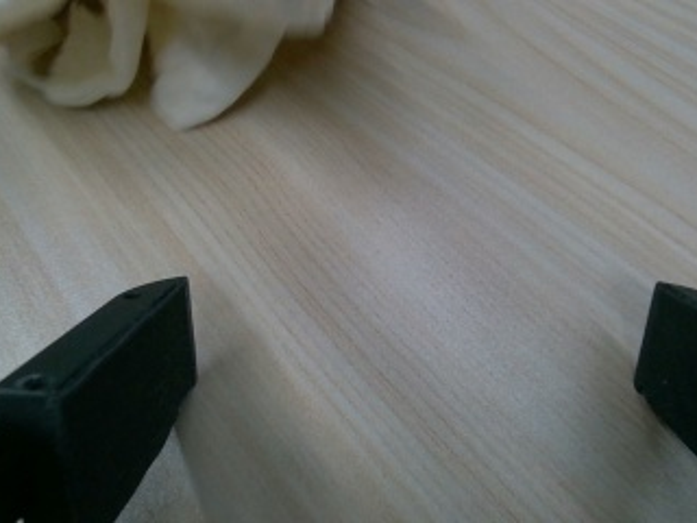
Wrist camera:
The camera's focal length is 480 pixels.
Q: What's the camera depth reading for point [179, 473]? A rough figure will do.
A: 91 millimeters.
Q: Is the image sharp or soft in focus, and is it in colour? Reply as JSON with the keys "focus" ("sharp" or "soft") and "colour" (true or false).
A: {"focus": "soft", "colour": true}
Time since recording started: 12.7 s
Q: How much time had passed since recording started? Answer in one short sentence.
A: 12.7 seconds had passed since recording started.
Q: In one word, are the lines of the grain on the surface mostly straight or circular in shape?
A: straight
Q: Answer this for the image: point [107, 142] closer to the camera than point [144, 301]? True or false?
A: False.
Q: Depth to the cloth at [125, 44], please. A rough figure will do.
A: 127 millimeters.
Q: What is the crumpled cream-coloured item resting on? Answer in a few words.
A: a light wood-grain surface
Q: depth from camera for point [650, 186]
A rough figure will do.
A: 117 millimeters.
